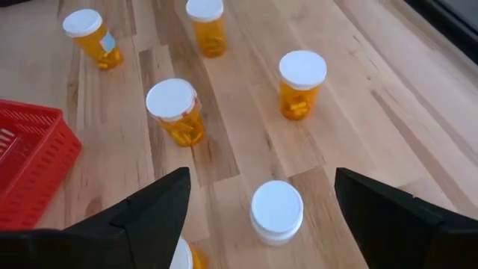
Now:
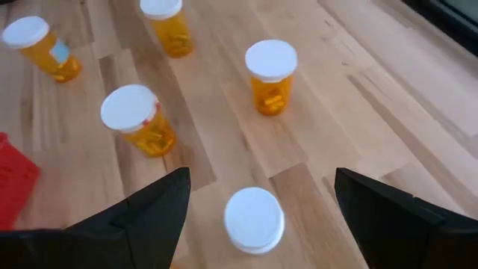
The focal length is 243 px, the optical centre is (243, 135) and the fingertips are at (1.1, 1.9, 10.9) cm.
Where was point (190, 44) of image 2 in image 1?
[223, 46]
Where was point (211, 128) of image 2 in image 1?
[238, 126]
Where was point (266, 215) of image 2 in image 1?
[288, 206]
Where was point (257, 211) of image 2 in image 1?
[282, 202]
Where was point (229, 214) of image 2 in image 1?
[256, 202]
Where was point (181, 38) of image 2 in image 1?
[217, 40]
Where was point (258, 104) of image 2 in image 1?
[284, 109]
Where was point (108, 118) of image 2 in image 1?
[152, 106]
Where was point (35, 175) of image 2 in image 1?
[78, 150]
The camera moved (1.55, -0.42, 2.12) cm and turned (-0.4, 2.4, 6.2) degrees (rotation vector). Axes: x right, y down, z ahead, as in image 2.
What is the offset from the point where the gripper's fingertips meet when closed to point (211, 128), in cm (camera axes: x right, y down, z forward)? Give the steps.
Match in image 1: (238, 126)
Lens distortion: small
Corrected for the turn = (238, 126) rotated by (0.4, -2.4, -6.2) degrees = (227, 125)
Shift in x = 227 - 211 = 16 px
Pixels from centre = 227 - 243 = -16 px
Depth = (focal length · move right - pixels from centre · move ahead) / shift = (243 · 1.55 - (-16) · 2.12) / 16 = (376.65 - (-33.92)) / 16 = 410.57 / 16 = 25.7 cm
Right of the camera = (x - centre x) · depth / focal length = (211 - 243) · 25.7 / 243 = -3.4 cm
Down from the camera = (y - centre y) · depth / focal length = (128 - 135) · 25.7 / 243 = -0.7 cm
Offset = (right, down, depth) - fingertips = (-3.4, -0.7, 25.7) - (1.1, 1.9, 10.9) = (-4.5, -2.6, 14.8) cm
Would closing now pinch that exact spot? no
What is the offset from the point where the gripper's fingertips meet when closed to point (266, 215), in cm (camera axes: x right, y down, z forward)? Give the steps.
Match in image 1: (288, 206)
Lens distortion: small
Corrected for the turn = (288, 206) rotated by (0.4, -2.4, -6.2) degrees = (285, 199)
Shift in x = 285 - 266 = 19 px
Pixels from centre = 285 - 243 = 42 px
Depth = (focal length · move right - pixels from centre · move ahead) / shift = (243 · 1.55 - 42 · 2.12) / 19 = (376.65 - 89.04) / 19 = 287.61 / 19 = 15.1 cm
Right of the camera = (x - centre x) · depth / focal length = (266 - 243) · 15.1 / 243 = 1.4 cm
Down from the camera = (y - centre y) · depth / focal length = (215 - 135) · 15.1 / 243 = 5.0 cm
Offset = (right, down, depth) - fingertips = (1.4, 5.0, 15.1) - (1.1, 1.9, 10.9) = (0.3, 3.1, 4.2) cm
Would closing now pinch that exact spot? no
